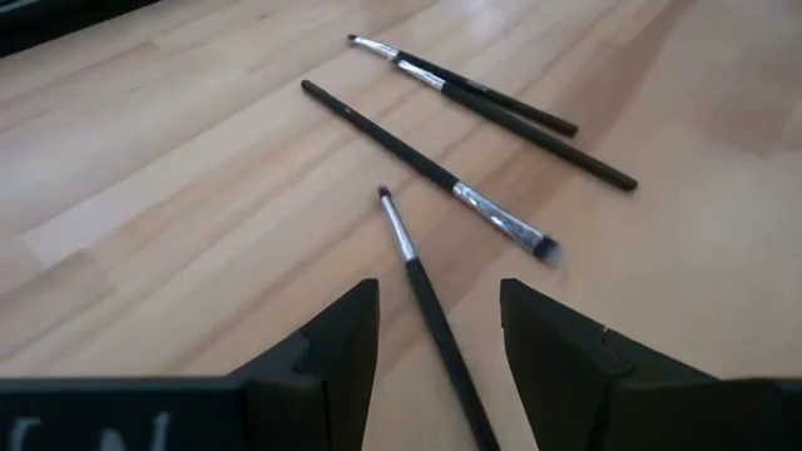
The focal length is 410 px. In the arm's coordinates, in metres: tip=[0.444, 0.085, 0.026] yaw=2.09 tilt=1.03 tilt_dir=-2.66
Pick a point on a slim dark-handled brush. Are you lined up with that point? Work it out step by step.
Slim dark-handled brush: at (420, 295)
Where the gripper would land if it went straight down: (429, 346)
Error right in the picture ≈ -0.003 m
Error up in the picture ≈ 0.018 m
Picture right, in the arm's axes = (cos(yaw), sin(yaw)) = (cos(2.09), sin(2.09)) = (-0.496, 0.868)
Picture up, in the arm's axes = (-sin(yaw), cos(yaw)) = (-0.868, -0.496)
Move = error right · picture right + error up · picture up = -0.003 · (-0.496, 0.868) + 0.018 · (-0.868, -0.496) = (-0.014, -0.012) m
Target = tip + move = (0.444, 0.085) + (-0.014, -0.012) = (0.430, 0.073) m
Length of the move = √((-0.014)² + (-0.012)²) = 0.018 m
Lined up (within 0.02 m)? 0.018 < 0.02, so yes
